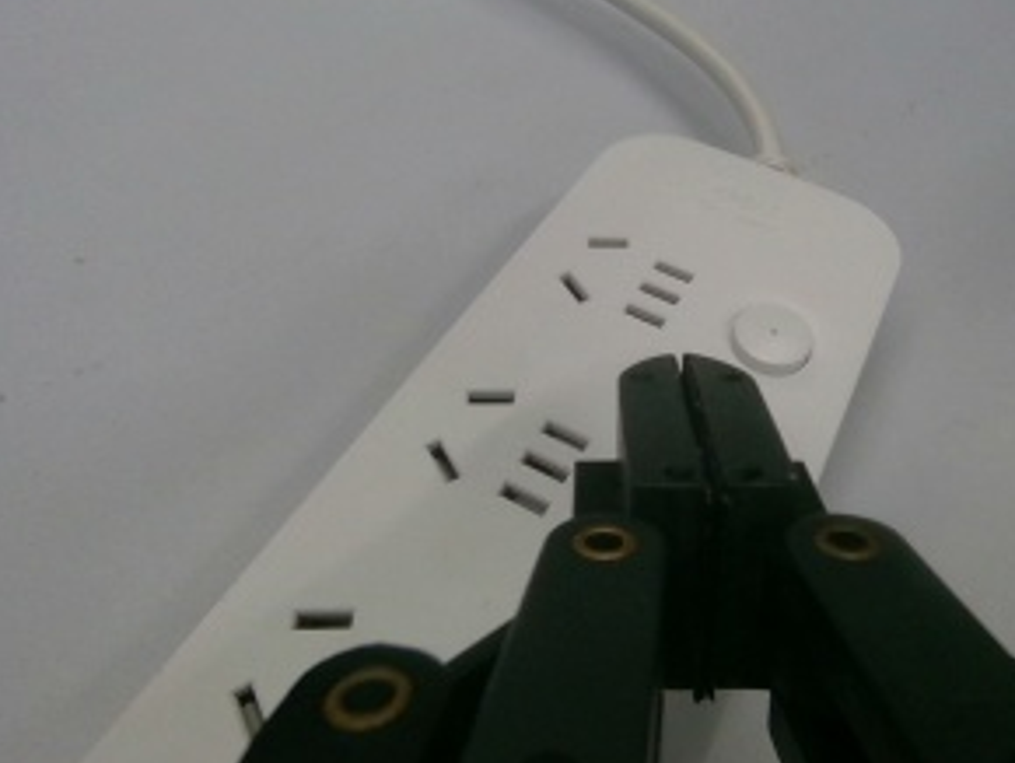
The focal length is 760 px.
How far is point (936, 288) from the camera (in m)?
0.19
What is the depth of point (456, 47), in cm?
23.5
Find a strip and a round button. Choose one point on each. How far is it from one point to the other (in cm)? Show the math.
Strip: pixel (561, 414), depth ≈ 12.2 cm
Round button: pixel (771, 337), depth ≈ 13.3 cm
Gap across the image ≈ 3.8 cm
Depth gap = 13.3 - 12.2 = 1.1 cm
Total distance = √(gap across the image² + depth gap²) = √(3.8² + 1.1²) = 4.0 cm
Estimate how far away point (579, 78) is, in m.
0.23
